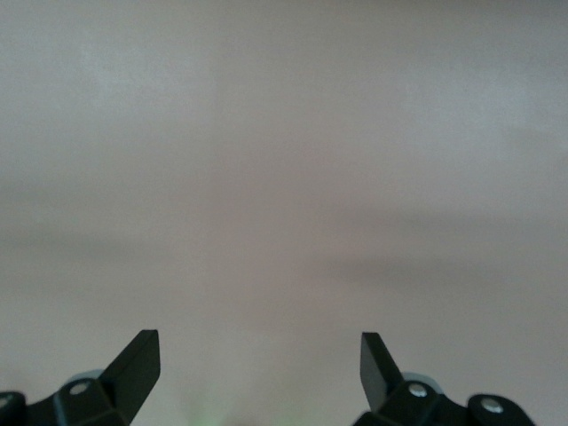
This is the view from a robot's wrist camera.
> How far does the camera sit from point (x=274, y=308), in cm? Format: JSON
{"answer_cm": 60.7}
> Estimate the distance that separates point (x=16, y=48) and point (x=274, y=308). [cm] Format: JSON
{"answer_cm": 56.5}
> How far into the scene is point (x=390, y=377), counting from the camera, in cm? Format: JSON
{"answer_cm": 11.4}
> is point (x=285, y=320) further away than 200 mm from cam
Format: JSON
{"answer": true}
